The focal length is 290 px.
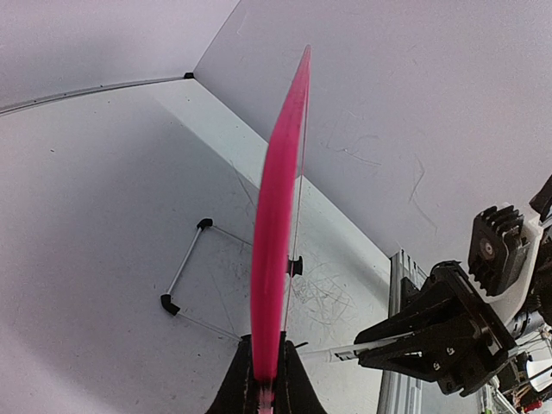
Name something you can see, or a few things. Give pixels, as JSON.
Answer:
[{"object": "thin wire bracket", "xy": [183, 266]}]

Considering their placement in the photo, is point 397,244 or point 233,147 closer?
point 233,147

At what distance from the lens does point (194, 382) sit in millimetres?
254

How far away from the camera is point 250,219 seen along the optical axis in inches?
18.97

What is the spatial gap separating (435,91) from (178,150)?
21.88 inches

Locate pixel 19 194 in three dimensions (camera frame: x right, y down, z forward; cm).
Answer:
(-28.1, -0.8, 24.9)

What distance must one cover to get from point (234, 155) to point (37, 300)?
17.50 inches

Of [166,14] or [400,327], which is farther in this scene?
[166,14]

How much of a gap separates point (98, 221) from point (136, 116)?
0.798ft

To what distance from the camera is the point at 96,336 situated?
0.733 ft

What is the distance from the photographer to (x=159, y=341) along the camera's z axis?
0.262m

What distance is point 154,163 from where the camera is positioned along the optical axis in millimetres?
426

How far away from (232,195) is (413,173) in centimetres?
43.9

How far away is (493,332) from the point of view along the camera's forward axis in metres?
0.151

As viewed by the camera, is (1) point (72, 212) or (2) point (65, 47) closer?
(1) point (72, 212)

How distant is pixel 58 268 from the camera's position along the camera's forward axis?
23.8 centimetres

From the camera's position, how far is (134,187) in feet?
1.219

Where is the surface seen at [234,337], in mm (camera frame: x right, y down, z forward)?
(-41, 161, 321)
